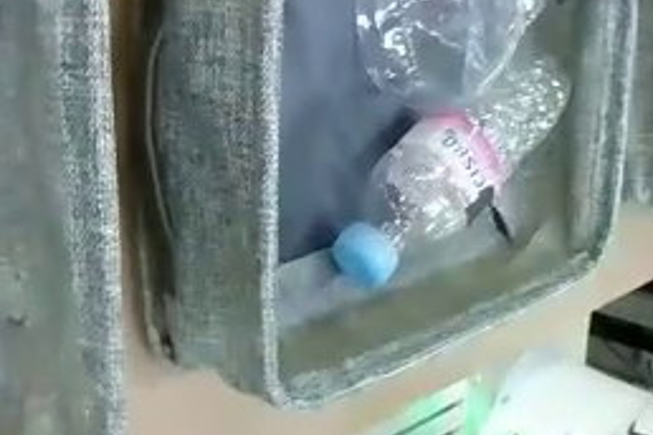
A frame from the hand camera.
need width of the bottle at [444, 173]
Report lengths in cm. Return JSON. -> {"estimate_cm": 5}
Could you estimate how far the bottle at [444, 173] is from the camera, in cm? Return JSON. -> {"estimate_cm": 45}
